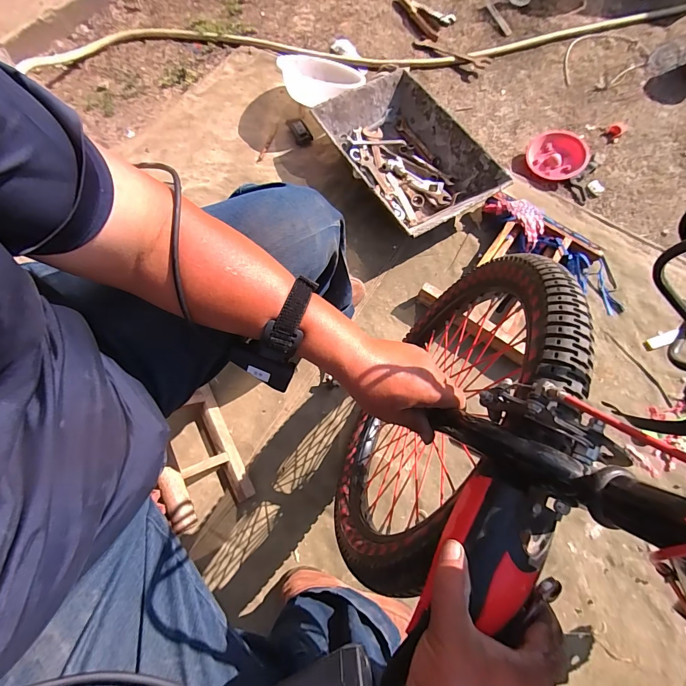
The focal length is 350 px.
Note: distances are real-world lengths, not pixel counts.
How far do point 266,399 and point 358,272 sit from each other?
0.393 metres

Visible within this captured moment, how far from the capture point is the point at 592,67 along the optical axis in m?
1.067

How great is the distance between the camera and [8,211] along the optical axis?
188mm

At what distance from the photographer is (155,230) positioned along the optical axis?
0.268 m

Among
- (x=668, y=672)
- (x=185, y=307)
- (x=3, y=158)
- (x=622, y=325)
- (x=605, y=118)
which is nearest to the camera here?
(x=3, y=158)

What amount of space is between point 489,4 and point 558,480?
1.561m

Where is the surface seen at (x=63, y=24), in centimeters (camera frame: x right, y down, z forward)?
(-100.4, -114.5, 125.2)

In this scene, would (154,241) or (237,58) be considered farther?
(237,58)

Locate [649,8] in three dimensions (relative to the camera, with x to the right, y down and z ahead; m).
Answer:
(0.974, -1.064, 1.105)

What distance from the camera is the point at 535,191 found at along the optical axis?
38.28 inches

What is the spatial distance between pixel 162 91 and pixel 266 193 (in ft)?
3.654

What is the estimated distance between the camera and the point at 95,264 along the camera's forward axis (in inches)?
10.33

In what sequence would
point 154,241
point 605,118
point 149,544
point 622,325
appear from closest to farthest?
point 154,241 → point 149,544 → point 622,325 → point 605,118

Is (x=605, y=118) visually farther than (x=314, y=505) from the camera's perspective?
Yes

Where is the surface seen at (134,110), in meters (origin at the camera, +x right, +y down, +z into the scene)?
(-0.673, -0.750, 1.121)

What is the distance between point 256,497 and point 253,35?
147.2 cm

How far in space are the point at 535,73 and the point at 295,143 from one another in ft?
2.545

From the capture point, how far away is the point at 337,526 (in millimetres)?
531

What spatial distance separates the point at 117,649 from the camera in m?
0.278

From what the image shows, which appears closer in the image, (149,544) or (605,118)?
(149,544)

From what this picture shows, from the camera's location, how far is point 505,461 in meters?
0.277

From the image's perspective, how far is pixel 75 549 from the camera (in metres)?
0.227

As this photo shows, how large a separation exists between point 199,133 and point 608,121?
1.224 metres
